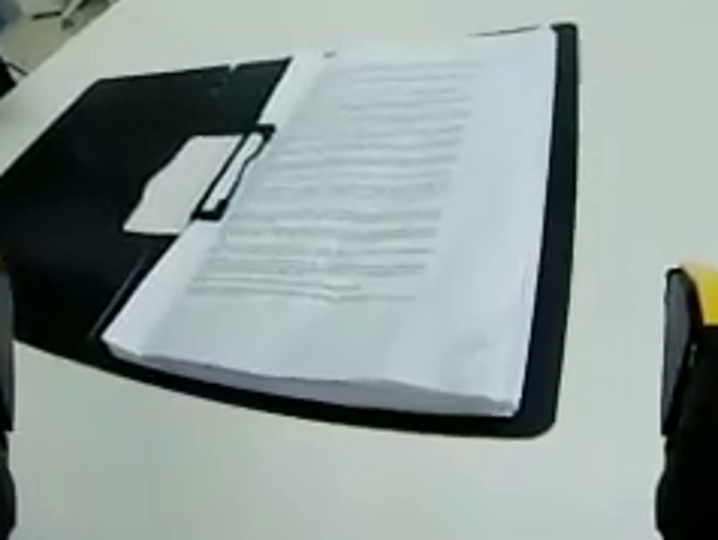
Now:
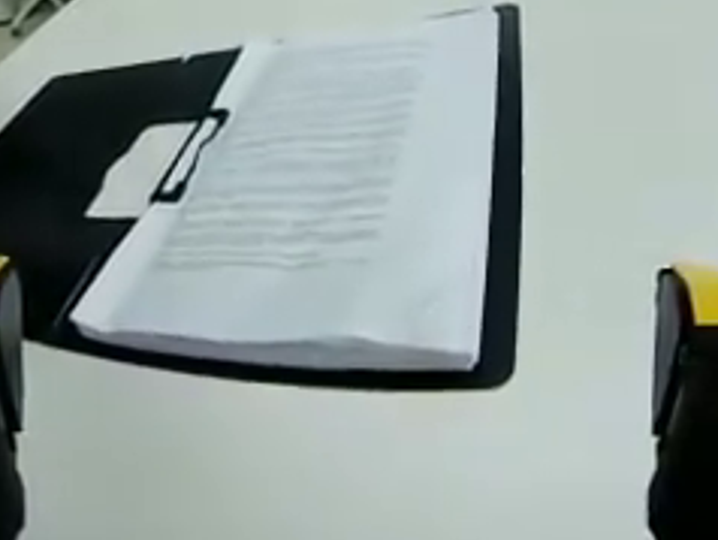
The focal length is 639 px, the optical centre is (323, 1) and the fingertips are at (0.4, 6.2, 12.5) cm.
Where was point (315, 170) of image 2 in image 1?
[361, 196]
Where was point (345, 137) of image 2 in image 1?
[394, 161]
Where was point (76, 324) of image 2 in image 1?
[108, 344]
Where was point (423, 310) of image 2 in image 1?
[466, 353]
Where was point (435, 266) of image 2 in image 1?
[481, 306]
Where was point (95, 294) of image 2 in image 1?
[129, 314]
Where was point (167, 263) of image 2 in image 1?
[205, 288]
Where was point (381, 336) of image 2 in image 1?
[421, 379]
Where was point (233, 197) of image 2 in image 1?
[276, 221]
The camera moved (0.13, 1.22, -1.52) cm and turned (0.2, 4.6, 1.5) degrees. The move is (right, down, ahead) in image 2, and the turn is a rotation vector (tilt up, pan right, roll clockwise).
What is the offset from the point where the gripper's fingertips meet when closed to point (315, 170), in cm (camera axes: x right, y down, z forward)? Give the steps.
In image 1: (361, 196)
Lens distortion: too large to triangulate
Depth by eye: about 36.9 cm
Right of the camera: about -0.5 cm
Down from the camera: about 10.0 cm
From the fingertips = (right, down, depth) - fingertips = (-0.5, 10.0, 36.9) - (0.4, 6.2, 12.5) = (-0.9, 3.8, 24.4) cm
Between the fingers? no
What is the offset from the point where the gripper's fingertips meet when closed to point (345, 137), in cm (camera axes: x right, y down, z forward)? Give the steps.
In image 1: (394, 161)
Lens distortion: too large to triangulate
Depth by eye: about 39.0 cm
Right of the camera: about 1.4 cm
Down from the camera: about 8.5 cm
From the fingertips = (right, down, depth) - fingertips = (1.4, 8.5, 39.0) - (0.4, 6.2, 12.5) = (1.0, 2.3, 26.5) cm
Between the fingers? no
